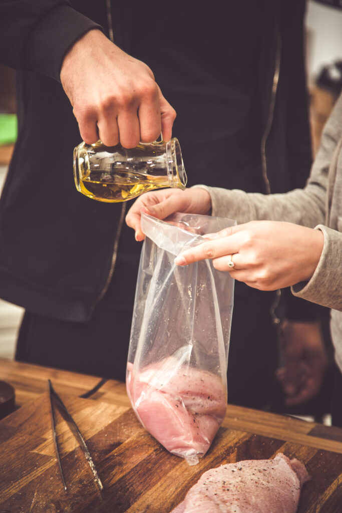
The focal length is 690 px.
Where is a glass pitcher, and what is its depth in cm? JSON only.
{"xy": [127, 169], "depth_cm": 82.8}
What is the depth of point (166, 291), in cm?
89.0
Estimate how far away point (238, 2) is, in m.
1.123
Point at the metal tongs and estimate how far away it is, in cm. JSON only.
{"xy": [74, 431], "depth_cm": 88.3}
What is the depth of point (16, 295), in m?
1.122
